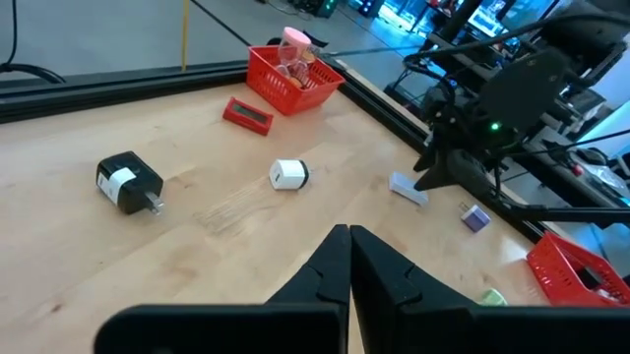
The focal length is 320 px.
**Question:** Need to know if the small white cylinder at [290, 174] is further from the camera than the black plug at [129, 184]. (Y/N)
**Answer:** Y

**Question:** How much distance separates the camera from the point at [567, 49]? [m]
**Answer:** 0.337 metres.

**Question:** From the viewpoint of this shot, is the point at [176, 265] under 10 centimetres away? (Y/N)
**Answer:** N

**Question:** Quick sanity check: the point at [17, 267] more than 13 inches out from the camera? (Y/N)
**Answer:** N

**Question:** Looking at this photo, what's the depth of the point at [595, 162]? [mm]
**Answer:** I'd say 1073 millimetres.

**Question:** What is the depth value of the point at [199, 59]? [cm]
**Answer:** About 215.1 centimetres from the camera.

